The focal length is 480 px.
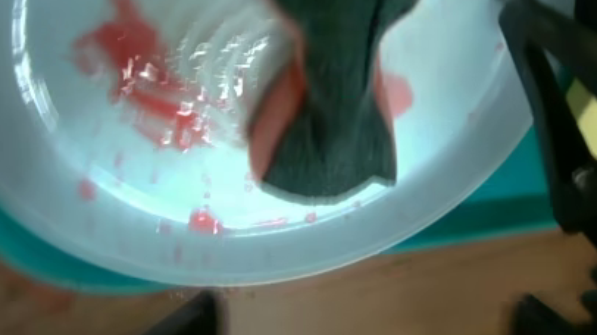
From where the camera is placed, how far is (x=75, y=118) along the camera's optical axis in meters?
0.158

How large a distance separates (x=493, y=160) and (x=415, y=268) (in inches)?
4.23

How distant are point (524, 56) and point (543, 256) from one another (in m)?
0.214

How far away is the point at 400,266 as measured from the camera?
0.276 m

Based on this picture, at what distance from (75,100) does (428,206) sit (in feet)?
0.465

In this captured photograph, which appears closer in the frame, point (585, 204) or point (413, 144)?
point (585, 204)

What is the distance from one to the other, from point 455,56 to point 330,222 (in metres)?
0.091

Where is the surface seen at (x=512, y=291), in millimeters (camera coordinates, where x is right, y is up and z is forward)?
(158, -92, 339)

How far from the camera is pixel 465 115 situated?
192 millimetres

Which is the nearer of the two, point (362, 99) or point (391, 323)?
point (362, 99)

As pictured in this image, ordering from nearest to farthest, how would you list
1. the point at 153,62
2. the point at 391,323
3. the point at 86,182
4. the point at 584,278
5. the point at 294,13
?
the point at 294,13 → the point at 153,62 → the point at 86,182 → the point at 391,323 → the point at 584,278

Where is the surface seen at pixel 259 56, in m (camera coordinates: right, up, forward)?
(-0.012, 0.036, 0.156)

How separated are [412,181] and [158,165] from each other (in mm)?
105

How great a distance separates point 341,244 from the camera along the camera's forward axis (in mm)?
215

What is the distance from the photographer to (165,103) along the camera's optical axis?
162 mm

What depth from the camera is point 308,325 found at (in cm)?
29.7

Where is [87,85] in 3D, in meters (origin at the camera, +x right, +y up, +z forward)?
(-0.062, 0.025, 0.151)

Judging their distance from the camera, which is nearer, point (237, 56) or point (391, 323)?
point (237, 56)

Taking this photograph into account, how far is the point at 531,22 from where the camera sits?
139mm

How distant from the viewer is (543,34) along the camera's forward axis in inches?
5.31

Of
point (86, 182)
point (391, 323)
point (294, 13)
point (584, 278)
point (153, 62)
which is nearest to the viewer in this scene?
point (294, 13)

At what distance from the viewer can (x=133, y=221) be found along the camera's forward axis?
0.618ft
